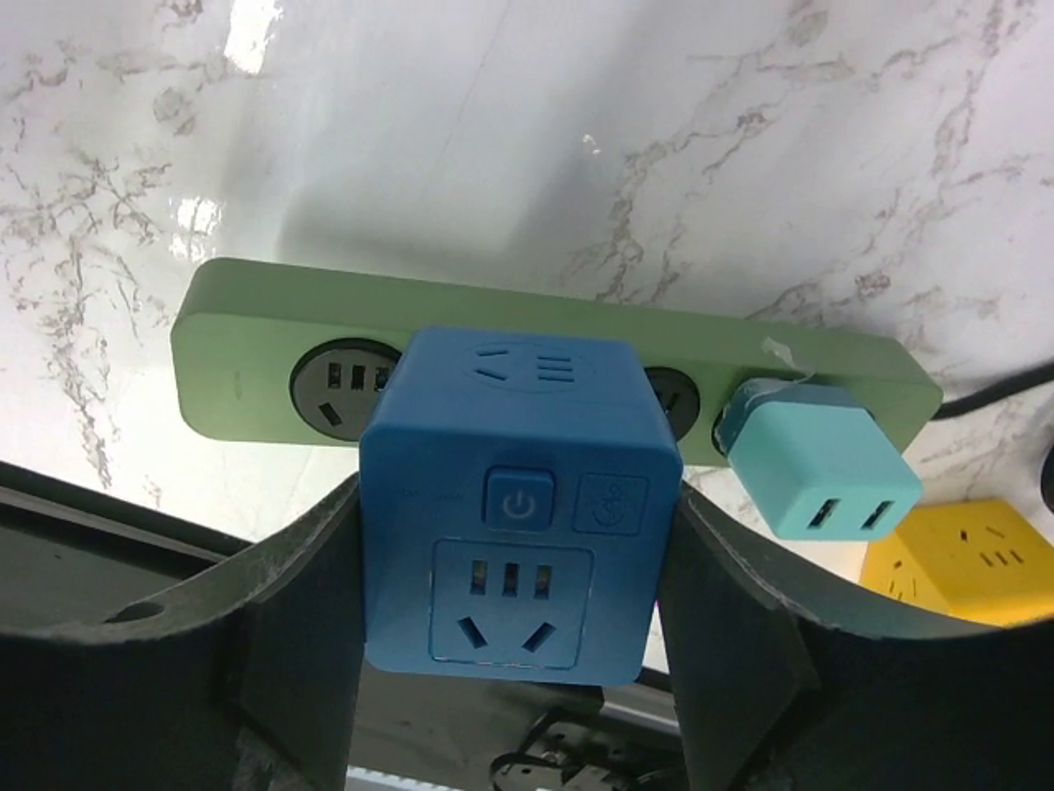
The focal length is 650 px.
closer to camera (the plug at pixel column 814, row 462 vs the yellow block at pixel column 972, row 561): the plug
